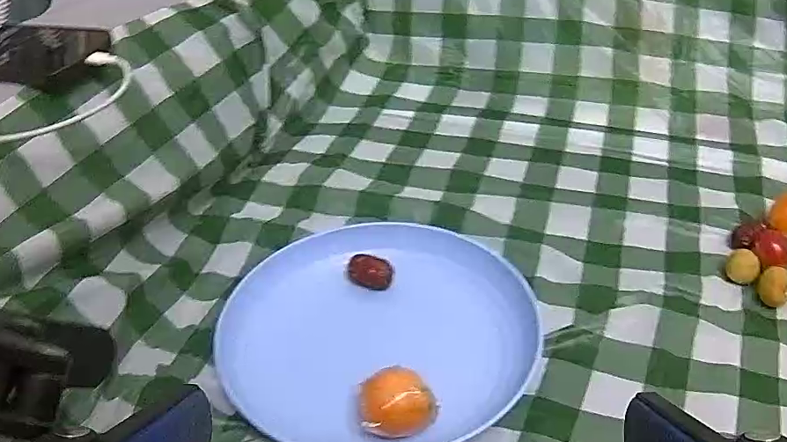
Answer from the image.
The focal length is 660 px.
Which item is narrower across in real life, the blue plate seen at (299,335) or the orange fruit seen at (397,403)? the orange fruit
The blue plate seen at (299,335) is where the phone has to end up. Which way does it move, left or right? right
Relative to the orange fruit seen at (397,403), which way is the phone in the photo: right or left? left
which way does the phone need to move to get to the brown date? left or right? right
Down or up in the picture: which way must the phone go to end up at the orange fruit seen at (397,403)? down
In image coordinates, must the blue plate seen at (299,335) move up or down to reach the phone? up
